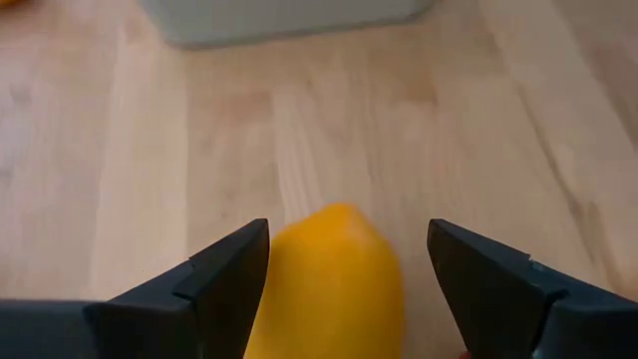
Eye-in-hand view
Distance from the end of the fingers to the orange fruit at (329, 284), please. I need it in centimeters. approx. 1.6 cm
